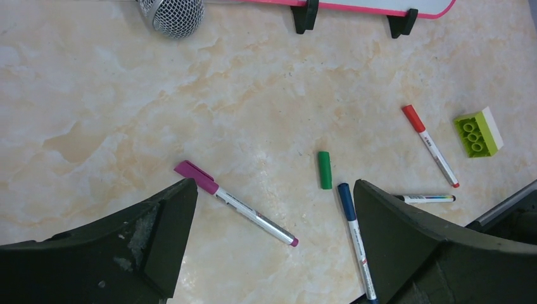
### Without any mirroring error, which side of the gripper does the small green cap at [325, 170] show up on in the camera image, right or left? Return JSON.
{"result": "right"}

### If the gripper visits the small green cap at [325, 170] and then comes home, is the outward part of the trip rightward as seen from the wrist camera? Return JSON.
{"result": "yes"}

